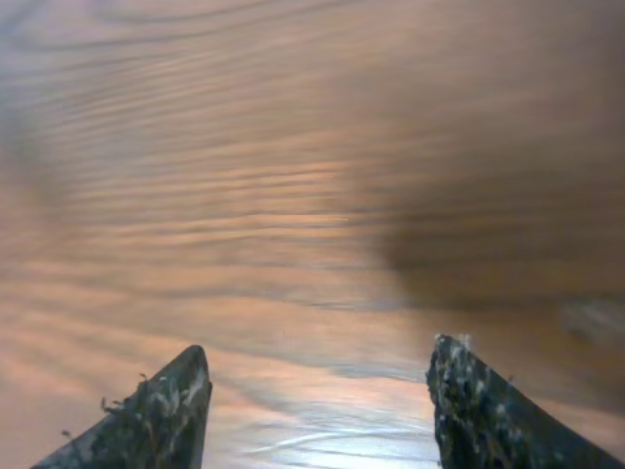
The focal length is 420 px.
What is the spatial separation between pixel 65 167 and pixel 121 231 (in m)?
0.068

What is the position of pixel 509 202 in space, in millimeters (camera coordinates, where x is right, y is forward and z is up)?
(76, 163, 12)

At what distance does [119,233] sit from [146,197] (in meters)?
0.025

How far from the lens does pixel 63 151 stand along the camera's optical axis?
26.0cm

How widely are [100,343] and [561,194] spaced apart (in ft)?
0.732

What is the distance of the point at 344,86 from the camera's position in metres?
0.200

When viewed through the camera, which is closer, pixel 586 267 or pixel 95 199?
pixel 586 267

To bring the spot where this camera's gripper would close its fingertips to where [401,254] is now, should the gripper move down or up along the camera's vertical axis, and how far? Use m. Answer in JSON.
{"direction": "up", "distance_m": 0.026}

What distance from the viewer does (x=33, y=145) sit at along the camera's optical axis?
27.2cm

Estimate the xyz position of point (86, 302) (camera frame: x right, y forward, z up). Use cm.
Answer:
(-12.2, 22.7, -3.7)

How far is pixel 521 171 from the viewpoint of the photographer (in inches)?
6.45

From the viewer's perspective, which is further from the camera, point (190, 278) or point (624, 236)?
point (190, 278)

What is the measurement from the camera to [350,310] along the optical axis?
0.175m

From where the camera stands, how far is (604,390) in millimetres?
140

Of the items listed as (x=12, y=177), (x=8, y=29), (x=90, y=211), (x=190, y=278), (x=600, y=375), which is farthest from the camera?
(x=8, y=29)

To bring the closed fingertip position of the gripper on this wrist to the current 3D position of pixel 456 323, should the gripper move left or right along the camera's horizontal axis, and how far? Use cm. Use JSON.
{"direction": "right", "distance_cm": 5.5}

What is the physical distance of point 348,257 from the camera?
0.181 metres

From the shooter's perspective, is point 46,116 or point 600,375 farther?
point 46,116

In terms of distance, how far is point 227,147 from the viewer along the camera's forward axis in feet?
0.709

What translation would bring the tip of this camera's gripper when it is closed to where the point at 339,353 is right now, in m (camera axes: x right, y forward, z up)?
(0.012, 0.078, -0.014)

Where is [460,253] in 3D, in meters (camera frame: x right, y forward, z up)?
(0.058, 0.165, -0.007)

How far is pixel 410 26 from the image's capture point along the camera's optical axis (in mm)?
195

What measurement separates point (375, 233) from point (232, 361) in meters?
0.085

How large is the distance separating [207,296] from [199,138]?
84 millimetres

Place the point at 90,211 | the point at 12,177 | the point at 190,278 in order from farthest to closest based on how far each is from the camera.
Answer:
1. the point at 12,177
2. the point at 90,211
3. the point at 190,278

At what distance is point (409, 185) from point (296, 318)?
0.244 ft

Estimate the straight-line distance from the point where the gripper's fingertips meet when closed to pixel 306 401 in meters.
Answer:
0.086
